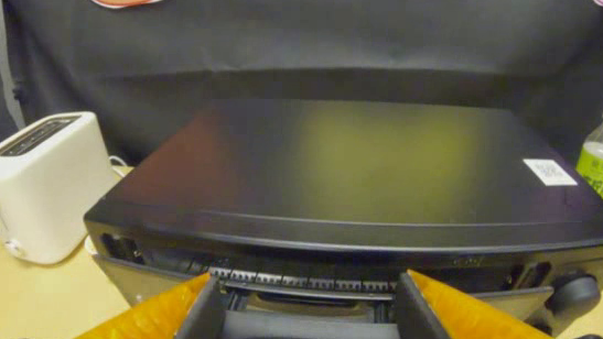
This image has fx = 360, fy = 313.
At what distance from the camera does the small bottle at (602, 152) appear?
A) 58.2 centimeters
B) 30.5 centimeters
B) 30.5 centimeters
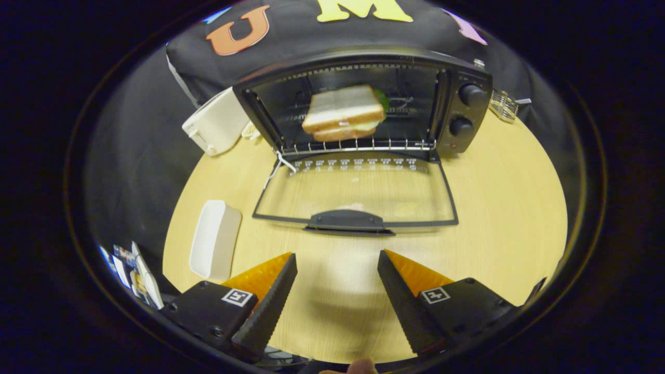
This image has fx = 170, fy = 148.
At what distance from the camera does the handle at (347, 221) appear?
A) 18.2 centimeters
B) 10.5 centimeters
A) 18.2 centimeters
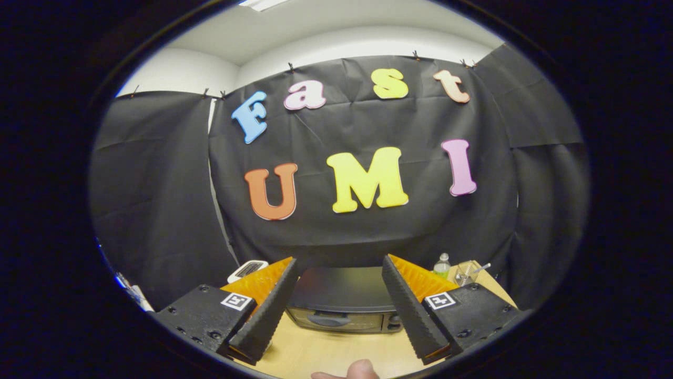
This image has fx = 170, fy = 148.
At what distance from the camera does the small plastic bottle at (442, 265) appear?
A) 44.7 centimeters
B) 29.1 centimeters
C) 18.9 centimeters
A) 44.7 centimeters
